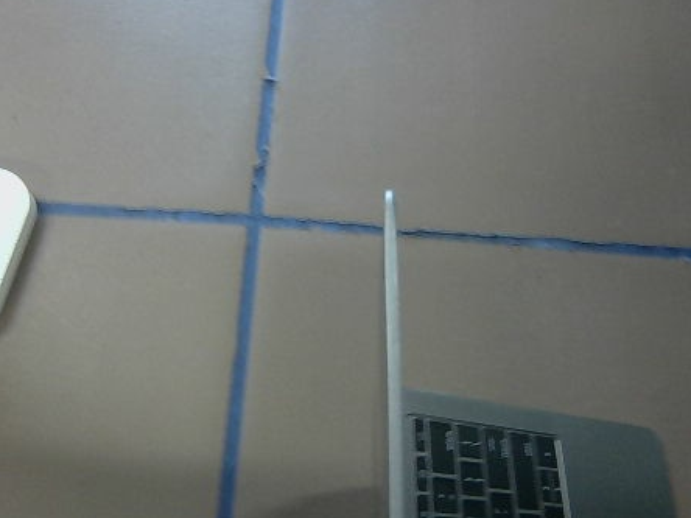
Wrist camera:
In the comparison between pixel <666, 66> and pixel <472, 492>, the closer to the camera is pixel <472, 492>.
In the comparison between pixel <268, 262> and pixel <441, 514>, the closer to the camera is pixel <441, 514>.
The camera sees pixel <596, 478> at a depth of 45cm.
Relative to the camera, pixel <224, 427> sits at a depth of 45cm.
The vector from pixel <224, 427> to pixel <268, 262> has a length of 12cm.
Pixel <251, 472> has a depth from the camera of 44cm.
